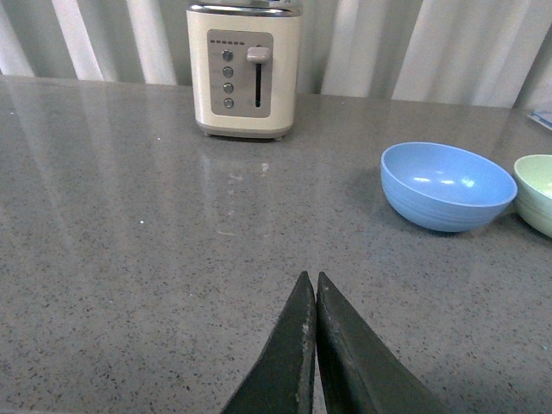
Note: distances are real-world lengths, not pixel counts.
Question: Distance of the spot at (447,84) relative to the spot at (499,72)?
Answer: 9.9 centimetres.

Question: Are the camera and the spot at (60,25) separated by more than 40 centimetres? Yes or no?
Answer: Yes.

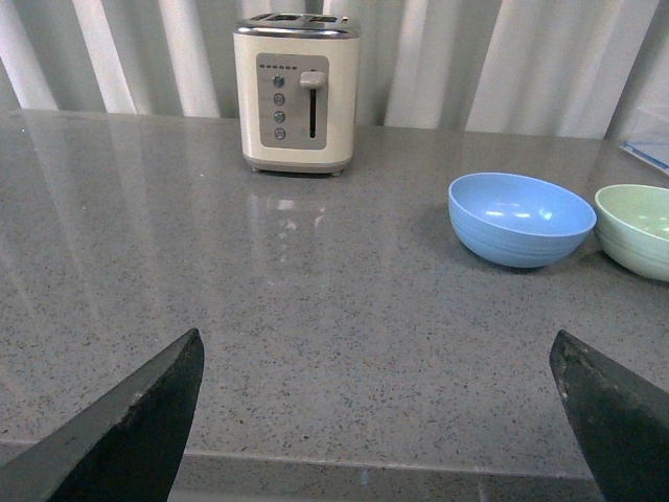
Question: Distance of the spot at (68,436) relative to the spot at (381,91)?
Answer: 79.7 centimetres.

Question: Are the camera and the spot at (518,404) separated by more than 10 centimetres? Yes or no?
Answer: Yes.

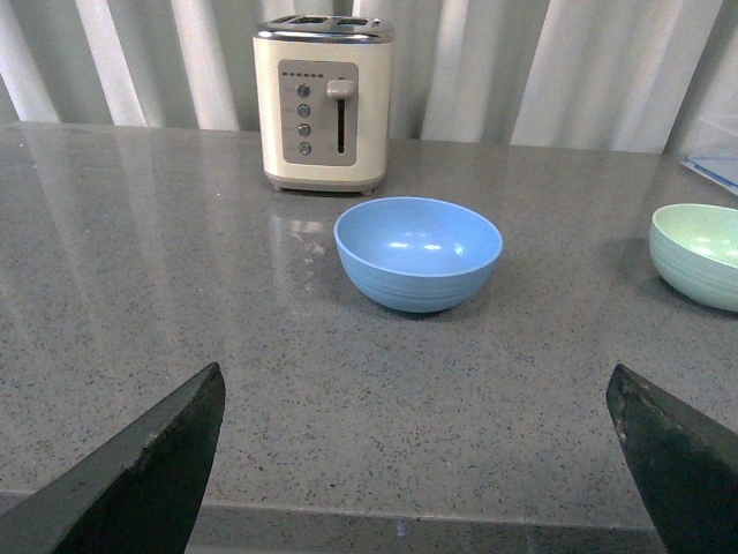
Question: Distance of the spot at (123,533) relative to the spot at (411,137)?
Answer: 80.5 centimetres.

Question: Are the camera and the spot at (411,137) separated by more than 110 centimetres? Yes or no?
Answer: No.

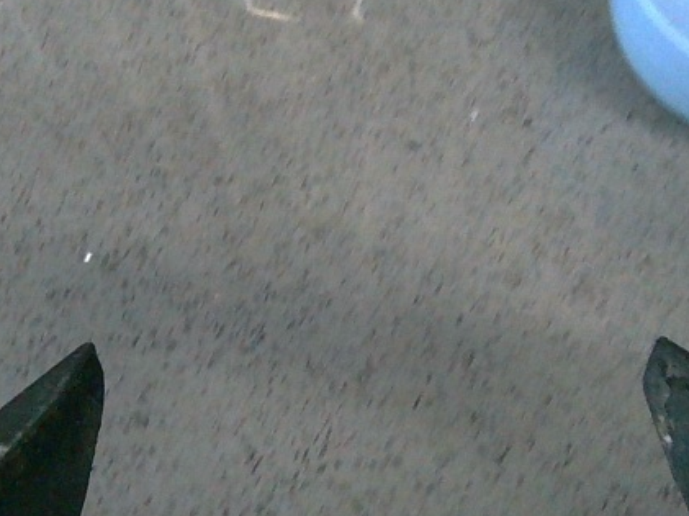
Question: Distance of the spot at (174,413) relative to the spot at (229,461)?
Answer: 2.4 centimetres.

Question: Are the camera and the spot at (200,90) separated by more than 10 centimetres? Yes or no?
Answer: Yes.

